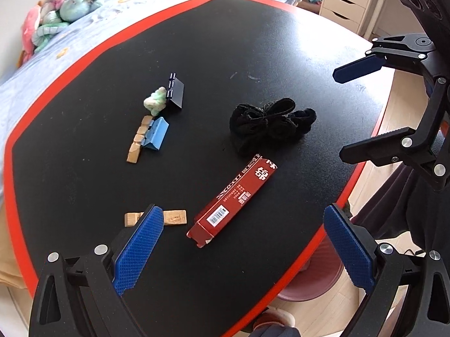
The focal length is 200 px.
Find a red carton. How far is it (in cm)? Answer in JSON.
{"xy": [232, 201], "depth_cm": 14.9}
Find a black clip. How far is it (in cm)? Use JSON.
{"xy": [175, 93], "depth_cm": 20.5}
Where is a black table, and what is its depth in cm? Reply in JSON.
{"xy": [273, 40], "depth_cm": 28.5}
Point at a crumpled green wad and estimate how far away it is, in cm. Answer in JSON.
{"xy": [155, 100], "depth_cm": 19.2}
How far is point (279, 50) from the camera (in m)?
0.271
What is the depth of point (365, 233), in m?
0.075
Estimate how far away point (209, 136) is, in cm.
19.4
